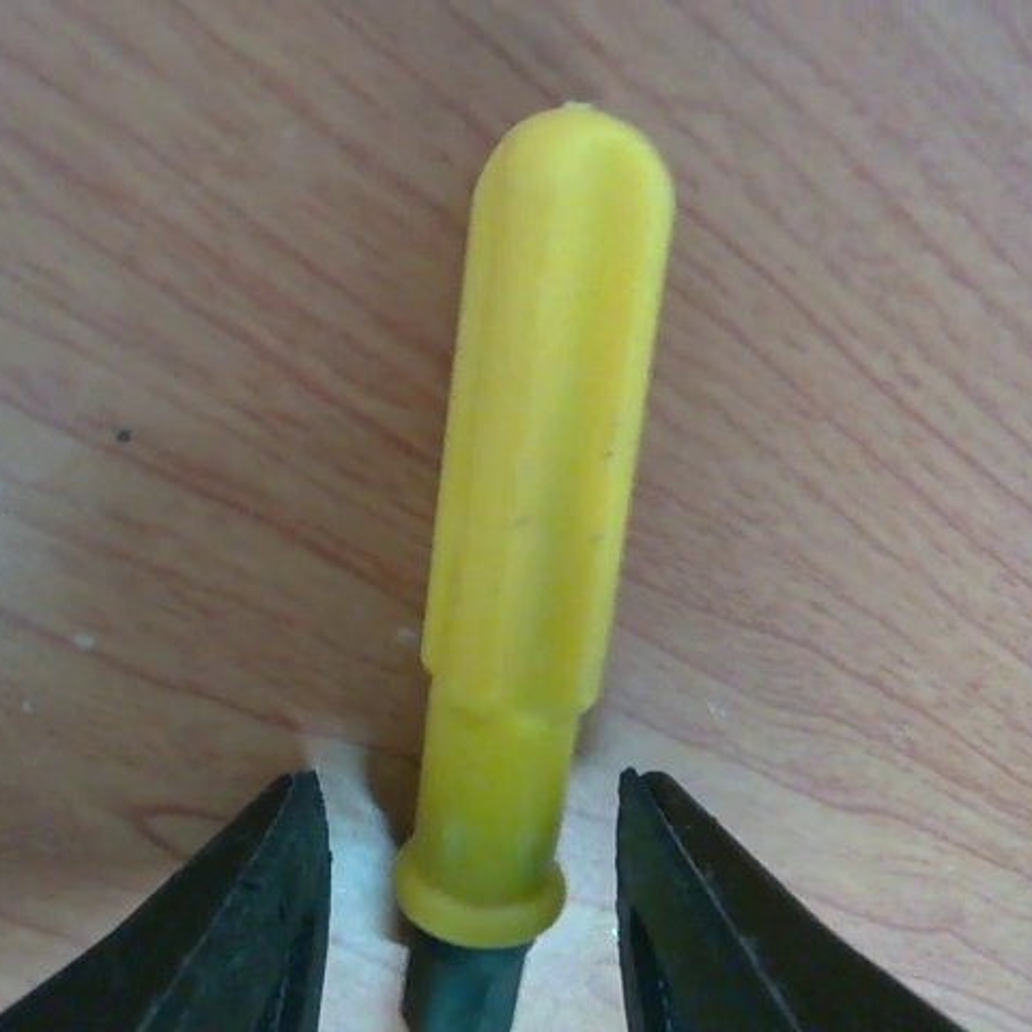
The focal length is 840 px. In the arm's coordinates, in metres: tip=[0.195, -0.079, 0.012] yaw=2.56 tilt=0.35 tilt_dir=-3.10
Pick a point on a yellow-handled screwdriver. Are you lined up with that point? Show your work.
Yellow-handled screwdriver: at (568, 237)
Spot straight below the gripper: (471, 826)
Error right in the image ≈ 0.007 m
Error up in the image ≈ 0.062 m
Image right, in the arm's axes = (cos(yaw), sin(yaw)) = (cos(2.56), sin(2.56)) = (-0.836, 0.549)
Image up, in the arm's axes = (-sin(yaw), cos(yaw)) = (-0.549, -0.836)
Move = error right × image right + error up × image up = 0.007 × (-0.836, 0.549) + 0.062 × (-0.549, -0.836) = (-0.040, -0.048) m
New position = tip + move = (0.195, -0.079) + (-0.040, -0.048) = (0.155, -0.127) m
Distance to move = √((-0.040)² + (-0.048)²) = 0.062 m
Lined up (within 0.02 m)? 0.062 ≥ 0.02, so no
